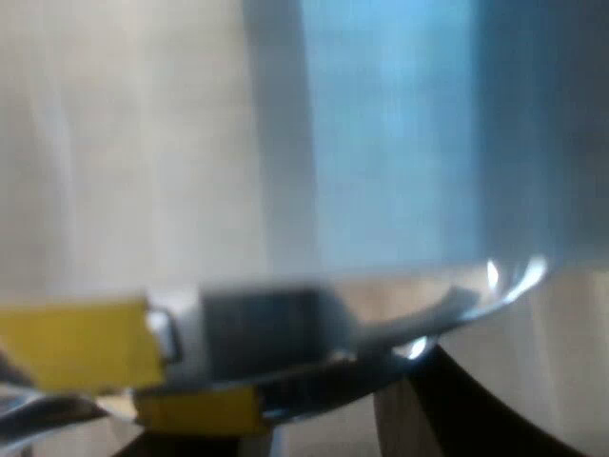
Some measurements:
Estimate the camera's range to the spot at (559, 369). 39.3 cm
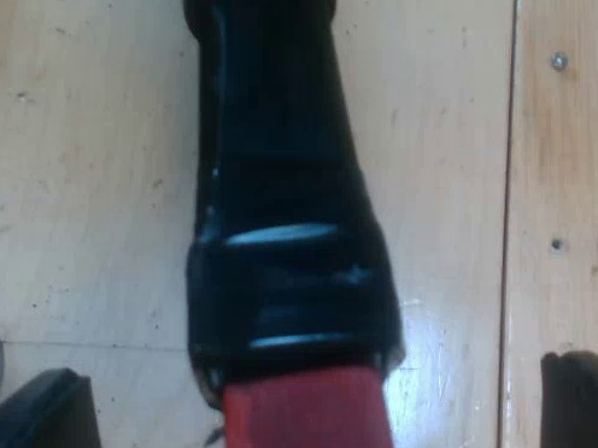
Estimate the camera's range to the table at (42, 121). 27.7 cm
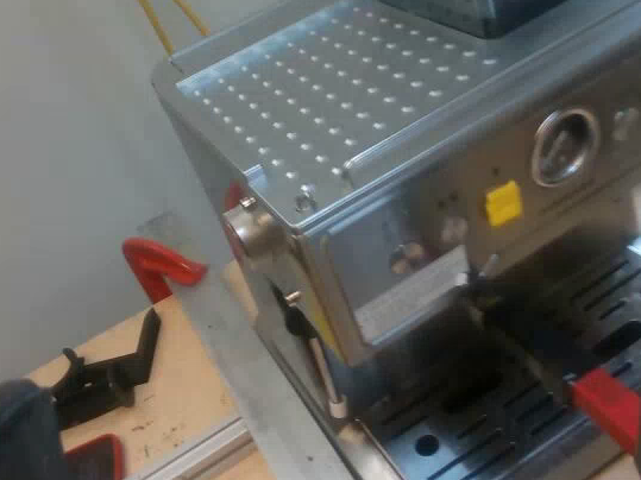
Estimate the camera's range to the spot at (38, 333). 102.2 cm
